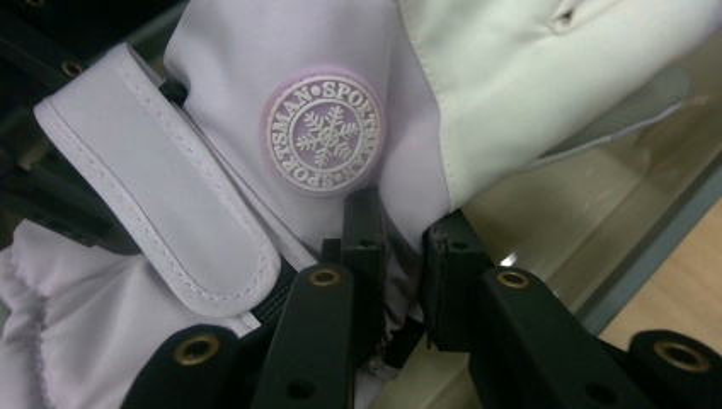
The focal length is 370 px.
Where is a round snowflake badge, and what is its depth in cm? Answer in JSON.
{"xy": [320, 132], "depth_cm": 7.9}
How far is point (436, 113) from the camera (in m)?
0.08
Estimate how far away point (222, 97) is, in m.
0.08
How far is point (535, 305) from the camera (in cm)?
6.2
